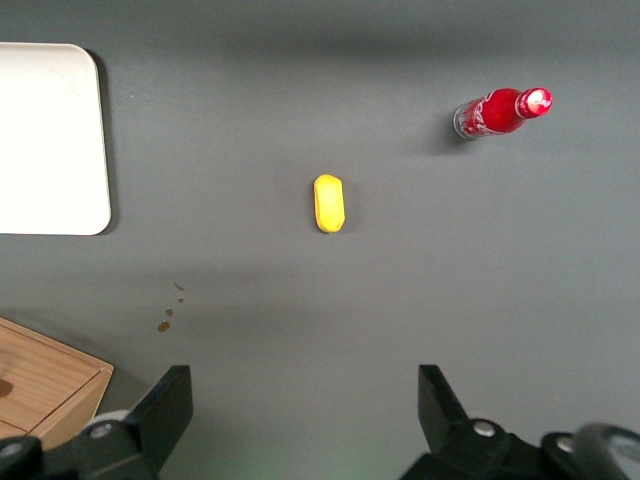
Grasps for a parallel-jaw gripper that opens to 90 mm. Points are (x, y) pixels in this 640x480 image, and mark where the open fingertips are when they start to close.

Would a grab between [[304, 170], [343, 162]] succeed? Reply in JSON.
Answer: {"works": false, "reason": "misses"}

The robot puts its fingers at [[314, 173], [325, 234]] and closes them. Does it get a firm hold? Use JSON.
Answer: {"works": true}

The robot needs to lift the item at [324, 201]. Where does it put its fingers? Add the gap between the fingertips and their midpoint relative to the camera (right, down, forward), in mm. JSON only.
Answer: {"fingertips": [[308, 204], [349, 201]], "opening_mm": 59, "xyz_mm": [7, -54, 558]}

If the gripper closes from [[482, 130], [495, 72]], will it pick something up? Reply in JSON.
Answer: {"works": false, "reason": "misses"}

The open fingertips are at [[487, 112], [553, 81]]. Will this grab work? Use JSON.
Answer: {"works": true}

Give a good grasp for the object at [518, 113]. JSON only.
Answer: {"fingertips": [[512, 84], [521, 132]]}

